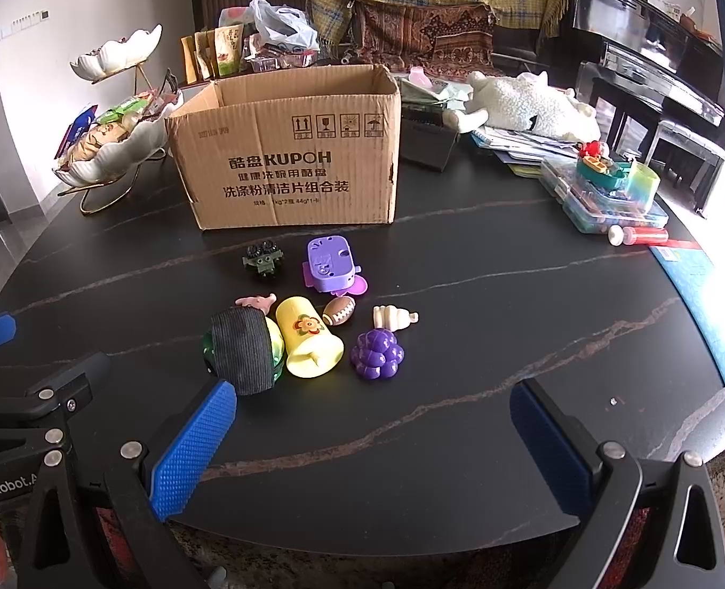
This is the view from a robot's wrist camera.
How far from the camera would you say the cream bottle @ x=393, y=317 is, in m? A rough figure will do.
0.26
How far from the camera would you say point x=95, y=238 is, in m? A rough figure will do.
0.38
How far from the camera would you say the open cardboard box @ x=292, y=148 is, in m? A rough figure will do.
0.28
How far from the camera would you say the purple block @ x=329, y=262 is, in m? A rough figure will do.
0.29
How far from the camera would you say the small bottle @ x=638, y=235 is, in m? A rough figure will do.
0.33
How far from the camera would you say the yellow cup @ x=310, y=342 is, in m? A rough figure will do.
0.22
